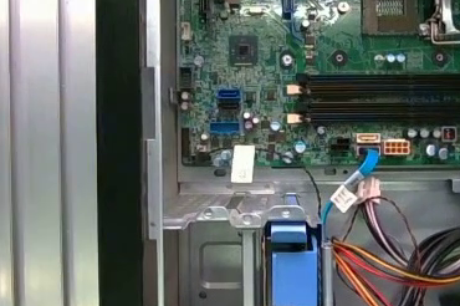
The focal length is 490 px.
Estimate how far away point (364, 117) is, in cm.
36.1
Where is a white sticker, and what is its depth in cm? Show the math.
Position in the image: (244, 152)
Edge pixels: (241, 183), (244, 146)
Span in the image = sqrt((244 - 241)**2 + (183 - 146)**2) = 37 px
Physical span ~ 2.4 cm
Distance from the camera = focal length * physical span / span in the image = 490 * 2.4 / 37 = 31.8 cm
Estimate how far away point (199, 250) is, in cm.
38.2
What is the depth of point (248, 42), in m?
0.36
